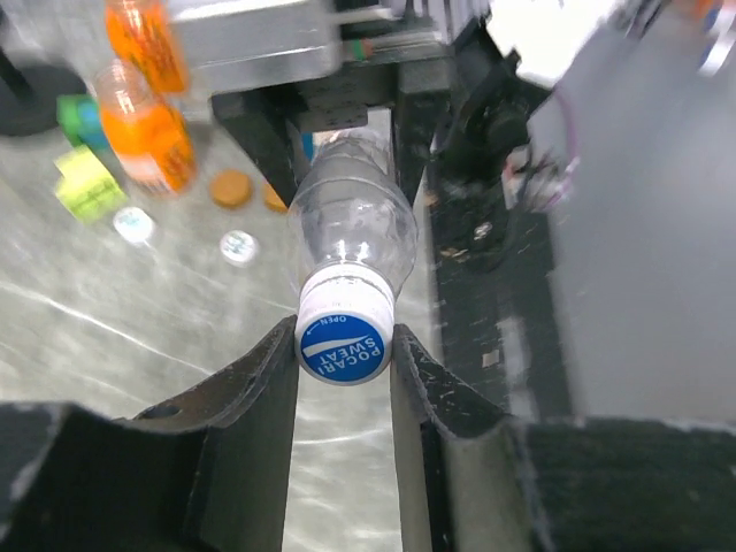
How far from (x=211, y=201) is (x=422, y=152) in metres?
0.287

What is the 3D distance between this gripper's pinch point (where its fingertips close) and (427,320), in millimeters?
263

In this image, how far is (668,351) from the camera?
410 millimetres

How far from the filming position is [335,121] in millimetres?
233

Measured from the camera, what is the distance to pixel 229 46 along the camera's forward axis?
11.8 centimetres

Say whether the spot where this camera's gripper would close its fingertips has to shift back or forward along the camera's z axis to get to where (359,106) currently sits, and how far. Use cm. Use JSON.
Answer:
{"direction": "forward", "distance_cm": 6.7}

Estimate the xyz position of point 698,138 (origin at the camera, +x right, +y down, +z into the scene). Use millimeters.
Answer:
(394, -167, 529)

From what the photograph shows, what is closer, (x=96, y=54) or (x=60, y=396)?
(x=60, y=396)

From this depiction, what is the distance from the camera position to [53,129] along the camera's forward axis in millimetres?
452

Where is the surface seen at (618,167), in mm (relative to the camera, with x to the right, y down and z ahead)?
(281, -124, 498)

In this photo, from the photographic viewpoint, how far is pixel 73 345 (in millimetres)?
367

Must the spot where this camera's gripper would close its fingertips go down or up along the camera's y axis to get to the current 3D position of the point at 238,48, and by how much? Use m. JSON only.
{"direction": "up", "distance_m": 0.079}

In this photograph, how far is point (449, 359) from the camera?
1.278ft

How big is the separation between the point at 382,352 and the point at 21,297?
1.279 ft

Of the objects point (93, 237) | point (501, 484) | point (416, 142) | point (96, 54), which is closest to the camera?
point (501, 484)

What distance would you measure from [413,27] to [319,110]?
0.061 metres

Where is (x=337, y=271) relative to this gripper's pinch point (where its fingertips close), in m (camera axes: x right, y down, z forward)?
(-0.003, -0.020, -0.006)

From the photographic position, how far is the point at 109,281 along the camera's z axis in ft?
1.290

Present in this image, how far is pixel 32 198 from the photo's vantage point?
1.378 ft

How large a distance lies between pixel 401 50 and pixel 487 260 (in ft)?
0.936

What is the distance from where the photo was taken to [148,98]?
36.1 centimetres

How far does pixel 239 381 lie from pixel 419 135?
144 mm

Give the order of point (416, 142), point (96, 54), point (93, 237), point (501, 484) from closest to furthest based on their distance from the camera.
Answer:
point (501, 484) < point (416, 142) < point (93, 237) < point (96, 54)

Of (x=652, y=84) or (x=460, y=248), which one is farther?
(x=652, y=84)

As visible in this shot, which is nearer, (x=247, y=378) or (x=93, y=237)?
(x=247, y=378)

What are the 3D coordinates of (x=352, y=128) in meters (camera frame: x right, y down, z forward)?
(-0.008, -0.084, 0.250)

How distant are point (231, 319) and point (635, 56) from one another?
600 mm
